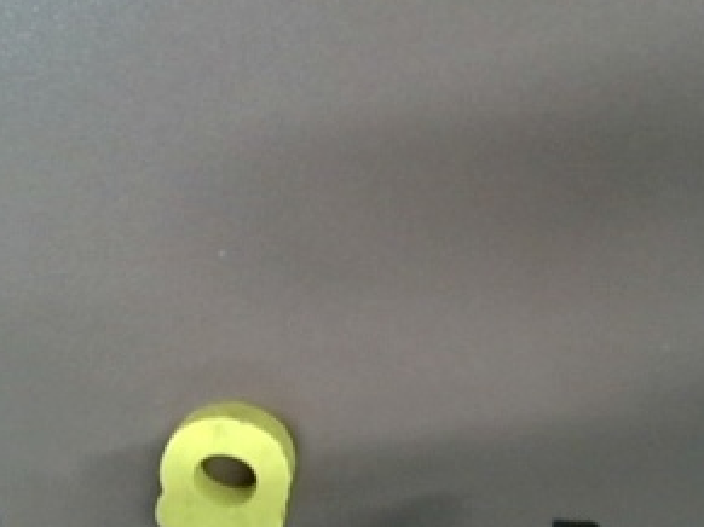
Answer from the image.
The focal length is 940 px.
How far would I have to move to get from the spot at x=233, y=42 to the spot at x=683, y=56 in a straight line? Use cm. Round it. 8
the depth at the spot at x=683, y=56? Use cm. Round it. 16
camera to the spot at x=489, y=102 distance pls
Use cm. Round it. 16
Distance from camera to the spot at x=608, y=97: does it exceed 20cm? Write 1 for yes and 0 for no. 0
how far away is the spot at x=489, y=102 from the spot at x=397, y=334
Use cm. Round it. 5
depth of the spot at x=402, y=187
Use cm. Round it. 17
